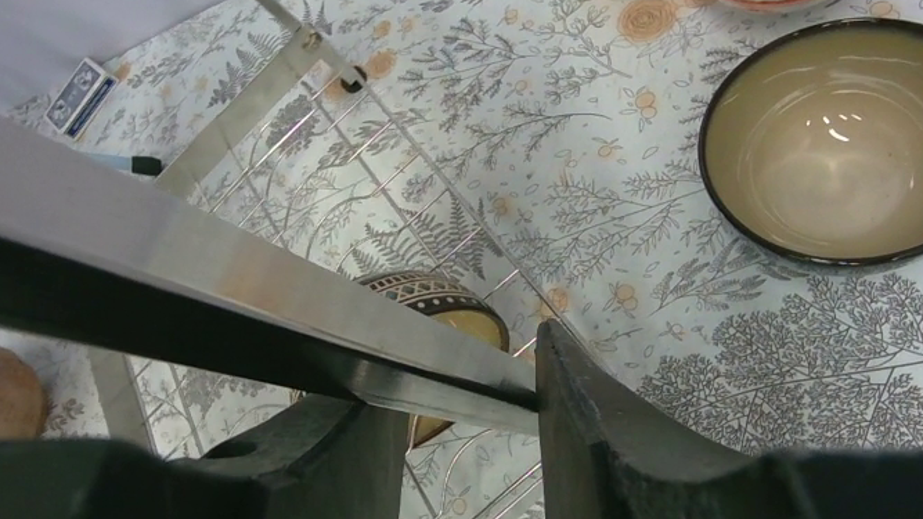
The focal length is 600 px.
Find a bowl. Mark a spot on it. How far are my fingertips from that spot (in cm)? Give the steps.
Where the fingertips would meet: at (470, 334), depth ≈ 14.9 cm
Bowl: at (865, 129), depth ≈ 29.9 cm
Forward = object depth - fingertip depth = 29.9 - 14.9 = 15.0 cm
Right of the fingertips ≈ 19.9 cm
Down from the fingertips ≈ -8.4 cm
Distance = √(forward² + right² + down²) = √(15.0² + 19.9² + (-8.4)²) = 26.3 cm
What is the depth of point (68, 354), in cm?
56.8
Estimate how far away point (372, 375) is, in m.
0.09
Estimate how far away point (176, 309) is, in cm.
6.5
